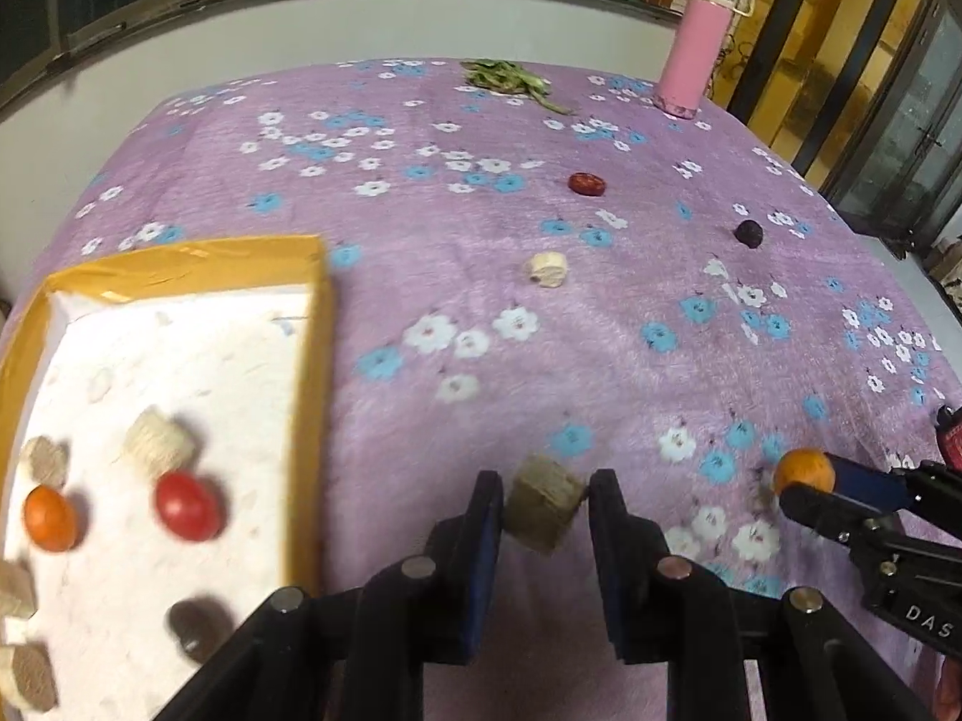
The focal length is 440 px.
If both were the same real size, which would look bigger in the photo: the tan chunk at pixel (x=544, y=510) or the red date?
the tan chunk
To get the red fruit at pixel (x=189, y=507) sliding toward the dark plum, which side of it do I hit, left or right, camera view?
left
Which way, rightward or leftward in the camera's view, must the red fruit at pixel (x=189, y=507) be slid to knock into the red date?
rightward
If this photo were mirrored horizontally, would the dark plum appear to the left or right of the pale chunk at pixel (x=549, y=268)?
left
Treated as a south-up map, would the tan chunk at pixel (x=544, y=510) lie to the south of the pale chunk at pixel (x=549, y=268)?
no
